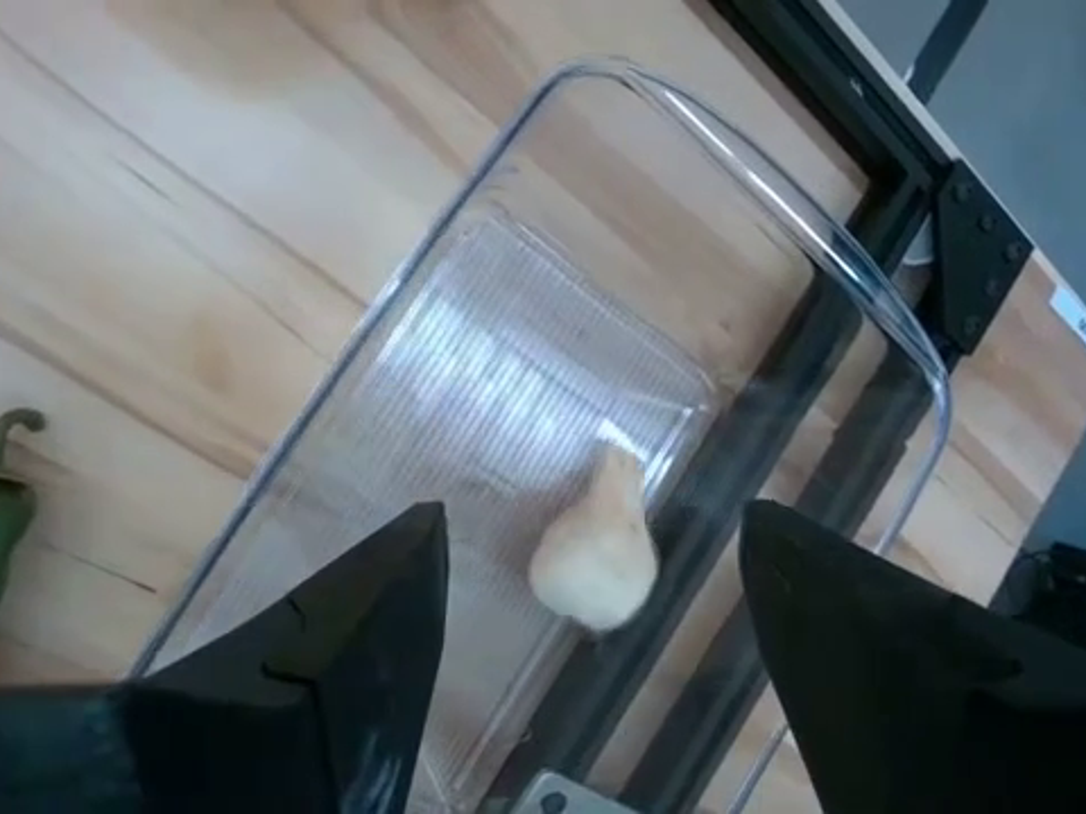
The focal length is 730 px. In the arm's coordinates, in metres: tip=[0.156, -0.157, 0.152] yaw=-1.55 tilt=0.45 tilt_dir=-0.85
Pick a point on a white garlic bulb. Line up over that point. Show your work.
White garlic bulb: at (600, 550)
Spot straight below the gripper: (402, 434)
Offset right in the image ≈ 0.063 m
Offset up in the image ≈ -0.039 m
Image right, in the arm's axes = (cos(yaw), sin(yaw)) = (cos(-1.55), sin(-1.55)) = (0.021, -1.000)
Image up, in the arm's axes = (-sin(yaw), cos(yaw)) = (1.000, 0.021)
Move = offset right × image right + offset up × image up = 0.063 × (0.021, -1.000) + (-0.039) × (1.000, 0.021) = (-0.038, -0.064) m
New position = tip + move = (0.156, -0.157) + (-0.038, -0.064) = (0.118, -0.221) m
Distance to move = √((-0.038)² + (-0.064)²) = 0.074 m
Already lined up (within 0.02 m)? 0.074 ≥ 0.02, so no
